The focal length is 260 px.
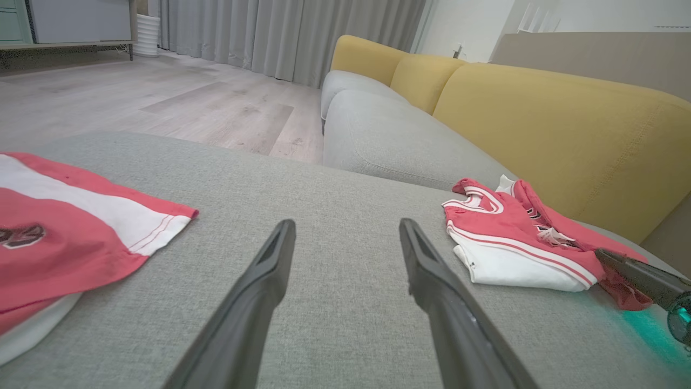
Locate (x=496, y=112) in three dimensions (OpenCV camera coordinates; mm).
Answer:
(596, -377, 1032)

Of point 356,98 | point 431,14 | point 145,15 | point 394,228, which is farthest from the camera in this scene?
point 431,14

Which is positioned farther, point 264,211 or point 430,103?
point 430,103

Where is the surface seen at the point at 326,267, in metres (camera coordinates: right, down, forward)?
(-0.016, 0.049, 0.214)

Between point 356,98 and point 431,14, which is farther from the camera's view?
point 431,14

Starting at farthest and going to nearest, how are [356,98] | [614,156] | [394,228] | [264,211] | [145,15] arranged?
[145,15]
[356,98]
[614,156]
[394,228]
[264,211]

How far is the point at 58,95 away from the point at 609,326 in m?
2.078

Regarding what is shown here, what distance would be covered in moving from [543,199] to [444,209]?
586 mm

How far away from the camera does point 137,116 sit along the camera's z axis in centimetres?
127.1

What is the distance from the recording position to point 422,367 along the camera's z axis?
16.6 cm

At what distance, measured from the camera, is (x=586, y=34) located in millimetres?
1036

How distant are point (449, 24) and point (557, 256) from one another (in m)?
2.725

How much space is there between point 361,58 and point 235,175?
2.598 meters

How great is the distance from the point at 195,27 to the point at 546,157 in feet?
12.237

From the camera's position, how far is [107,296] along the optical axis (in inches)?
5.96

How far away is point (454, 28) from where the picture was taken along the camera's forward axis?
2179mm

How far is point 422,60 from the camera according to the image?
192.6 cm

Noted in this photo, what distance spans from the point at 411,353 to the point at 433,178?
50.5 cm

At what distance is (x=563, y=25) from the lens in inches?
57.08

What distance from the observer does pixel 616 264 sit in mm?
256

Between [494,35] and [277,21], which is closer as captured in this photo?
[494,35]

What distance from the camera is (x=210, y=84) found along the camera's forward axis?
7.087ft

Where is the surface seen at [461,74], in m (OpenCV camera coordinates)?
(0.608, -0.701, 1.378)
